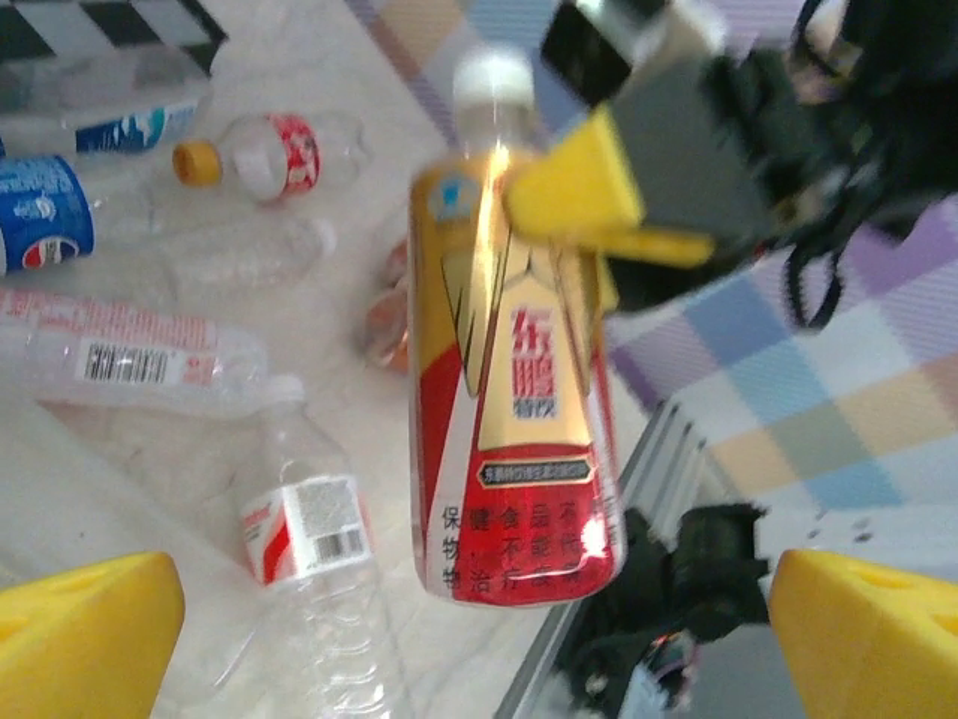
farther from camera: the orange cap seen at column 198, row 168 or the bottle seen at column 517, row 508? The orange cap sits farther back.
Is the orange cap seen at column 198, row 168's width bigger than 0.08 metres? Nope
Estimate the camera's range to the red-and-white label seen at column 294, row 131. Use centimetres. Maybe 43.0 centimetres.
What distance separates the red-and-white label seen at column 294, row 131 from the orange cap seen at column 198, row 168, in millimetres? roughly 78 millimetres
